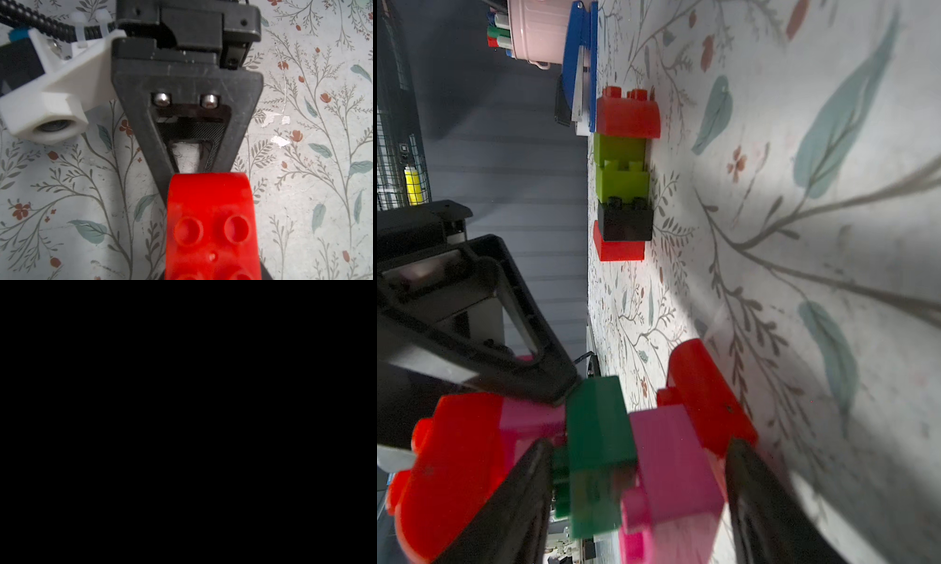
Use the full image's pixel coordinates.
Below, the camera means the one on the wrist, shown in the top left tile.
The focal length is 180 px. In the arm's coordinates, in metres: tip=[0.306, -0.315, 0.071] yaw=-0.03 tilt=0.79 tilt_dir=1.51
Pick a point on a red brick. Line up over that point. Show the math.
Red brick: at (211, 242)
Spot straight below the gripper: (213, 268)
Offset right in the picture ≈ -0.001 m
Offset up in the picture ≈ 0.013 m
Picture right, in the arm's axes = (cos(yaw), sin(yaw)) = (cos(-0.03), sin(-0.03)) = (1.000, -0.030)
Picture up, in the arm's axes = (-sin(yaw), cos(yaw)) = (0.030, 1.000)
Move = offset right × picture right + offset up × picture up = -0.001 × (1.000, -0.030) + 0.013 × (0.030, 1.000) = (-0.001, 0.013) m
Target = tip + move = (0.306, -0.315) + (-0.001, 0.013) = (0.305, -0.302) m
Length of the move = √((-0.001)² + 0.013²) = 0.013 m
Already lined up (within 0.02 m)? 0.013 < 0.02, so yes
